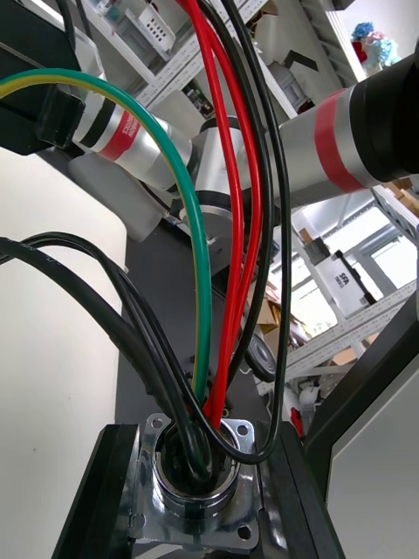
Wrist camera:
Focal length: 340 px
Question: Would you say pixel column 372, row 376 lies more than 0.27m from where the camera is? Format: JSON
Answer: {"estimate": false}

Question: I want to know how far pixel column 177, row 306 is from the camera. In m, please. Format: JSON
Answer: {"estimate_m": 2.25}

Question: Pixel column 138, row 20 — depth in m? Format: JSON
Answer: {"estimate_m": 1.73}

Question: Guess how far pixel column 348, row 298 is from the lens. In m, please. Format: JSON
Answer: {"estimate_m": 2.23}

